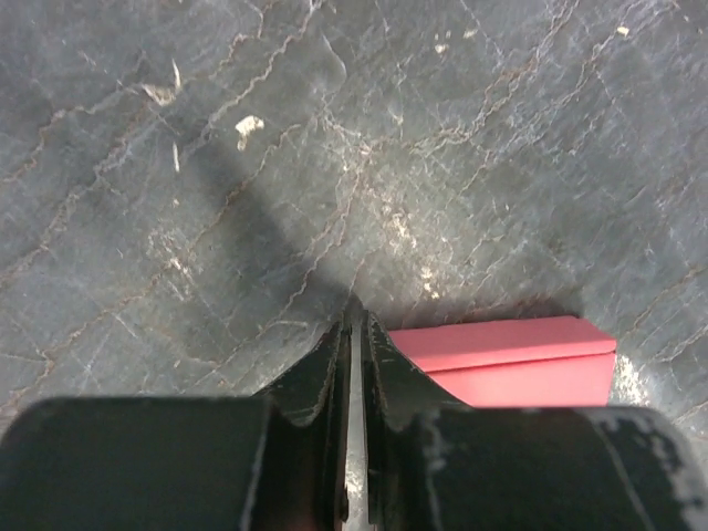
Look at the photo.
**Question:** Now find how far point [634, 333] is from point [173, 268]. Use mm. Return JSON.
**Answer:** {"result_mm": 187}

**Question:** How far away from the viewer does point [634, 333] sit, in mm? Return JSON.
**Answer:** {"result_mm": 187}

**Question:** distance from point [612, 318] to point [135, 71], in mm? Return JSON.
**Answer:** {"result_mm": 195}

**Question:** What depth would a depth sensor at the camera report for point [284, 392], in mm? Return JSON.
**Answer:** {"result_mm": 85}

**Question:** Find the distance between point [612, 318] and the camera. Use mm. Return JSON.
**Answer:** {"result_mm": 182}

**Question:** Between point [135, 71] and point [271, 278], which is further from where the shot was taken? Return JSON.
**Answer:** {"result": "point [271, 278]"}

